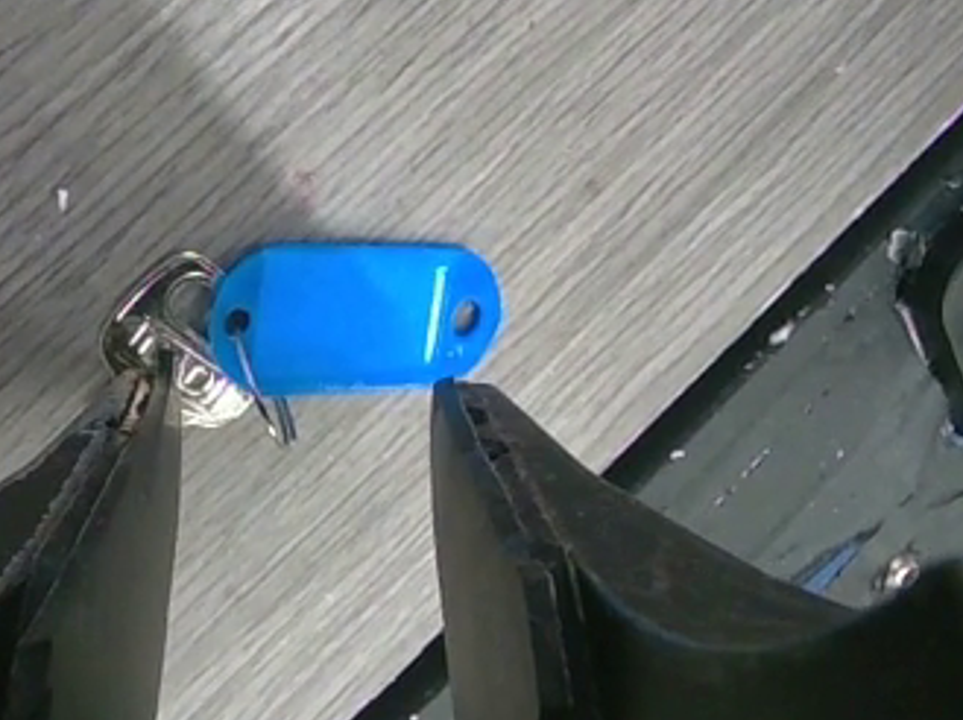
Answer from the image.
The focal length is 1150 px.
check: width of the blue key @ column 329, row 320 < 10 mm? Write 1 for yes and 0 for no. -> 0
